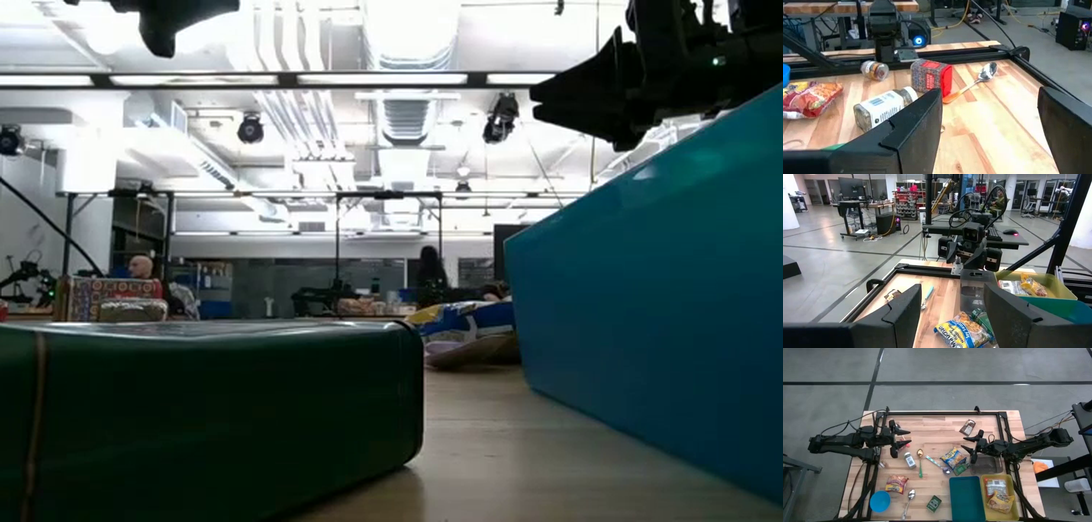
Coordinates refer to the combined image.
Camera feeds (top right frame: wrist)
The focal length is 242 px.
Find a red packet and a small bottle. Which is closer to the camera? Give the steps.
Red packet: at (932, 76), depth ≈ 51.4 cm
Small bottle: at (884, 108), depth ≈ 41.6 cm
Compare the depths: 41.6 < 51.4
Closer to the camera: small bottle
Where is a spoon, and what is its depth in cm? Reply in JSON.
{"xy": [980, 76], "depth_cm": 61.4}
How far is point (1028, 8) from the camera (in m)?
5.54
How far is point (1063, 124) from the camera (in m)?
0.08
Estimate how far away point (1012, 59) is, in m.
0.74
